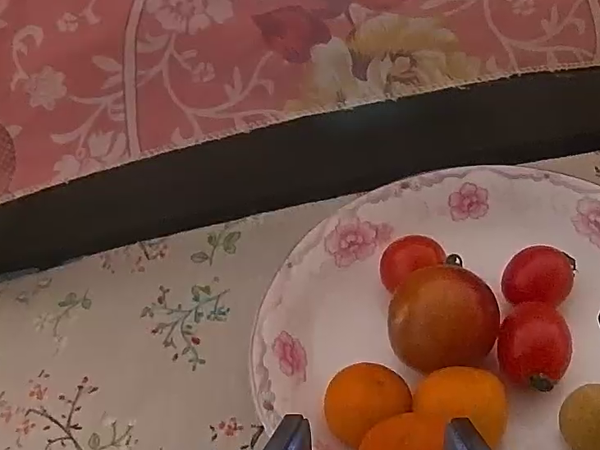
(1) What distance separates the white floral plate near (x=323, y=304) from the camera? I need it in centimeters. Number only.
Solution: 26.0
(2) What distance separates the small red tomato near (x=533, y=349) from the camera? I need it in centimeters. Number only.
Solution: 21.9
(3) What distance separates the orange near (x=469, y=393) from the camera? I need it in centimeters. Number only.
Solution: 20.5
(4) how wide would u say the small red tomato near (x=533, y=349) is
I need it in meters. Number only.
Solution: 0.028
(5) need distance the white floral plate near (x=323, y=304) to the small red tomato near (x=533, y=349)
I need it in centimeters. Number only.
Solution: 9.1
